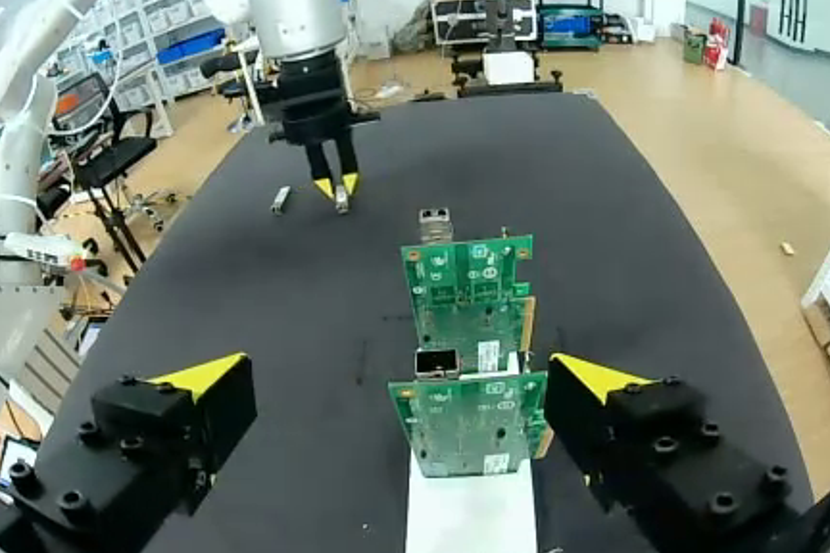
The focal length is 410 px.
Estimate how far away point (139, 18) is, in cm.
309.7
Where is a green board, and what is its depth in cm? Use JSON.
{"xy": [471, 308], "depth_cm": 21.8}
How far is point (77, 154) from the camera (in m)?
1.055
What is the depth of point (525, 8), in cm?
258.2
